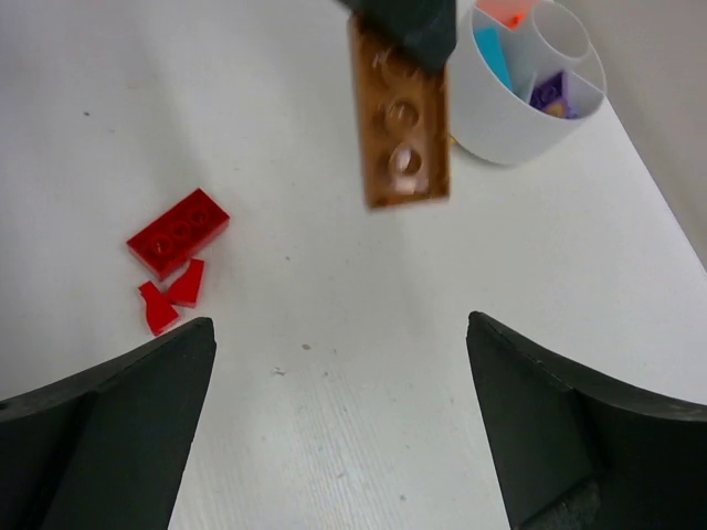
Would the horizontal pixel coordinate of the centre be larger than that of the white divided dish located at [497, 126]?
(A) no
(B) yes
A
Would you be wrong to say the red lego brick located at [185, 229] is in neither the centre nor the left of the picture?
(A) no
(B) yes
B
